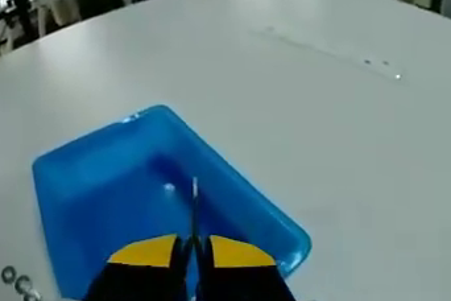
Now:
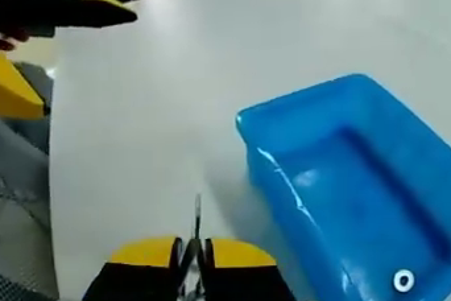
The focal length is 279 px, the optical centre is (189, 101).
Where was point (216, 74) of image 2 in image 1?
[65, 117]
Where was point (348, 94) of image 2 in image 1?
[153, 125]
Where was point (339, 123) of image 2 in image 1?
[153, 155]
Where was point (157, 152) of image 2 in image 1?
[7, 195]
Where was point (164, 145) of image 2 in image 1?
[12, 188]
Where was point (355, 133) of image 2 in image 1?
[167, 158]
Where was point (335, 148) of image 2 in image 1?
[150, 180]
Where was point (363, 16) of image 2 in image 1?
[230, 33]
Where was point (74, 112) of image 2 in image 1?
out of view
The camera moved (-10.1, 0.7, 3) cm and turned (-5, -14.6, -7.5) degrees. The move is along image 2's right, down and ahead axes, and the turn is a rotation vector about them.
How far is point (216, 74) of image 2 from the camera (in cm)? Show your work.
Match in image 1: (65, 117)
Lens distortion: too large to triangulate
Depth by eye ≈ 32.8 cm
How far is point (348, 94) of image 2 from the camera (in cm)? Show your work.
Match in image 1: (153, 125)
Lens distortion: too large to triangulate
Depth by eye ≈ 19.9 cm
